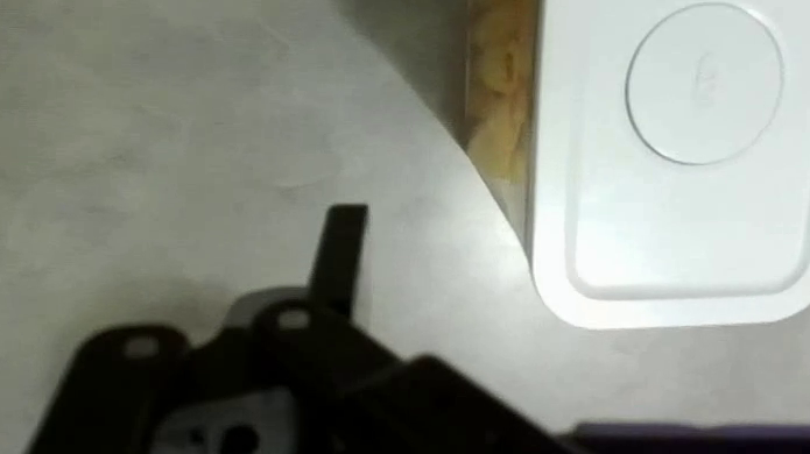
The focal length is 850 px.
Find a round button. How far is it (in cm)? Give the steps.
Pixel: (709, 65)
Endpoints: (704, 4), (704, 163)
Size in the image = 163 - 4 = 159 px
Physical size ≈ 4.9 cm
Depth = focal length · physical size / size in the image = 850 · 4.9 / 159 = 26.2 cm
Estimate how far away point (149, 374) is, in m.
0.101
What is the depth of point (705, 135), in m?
0.264
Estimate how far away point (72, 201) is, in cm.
40.5
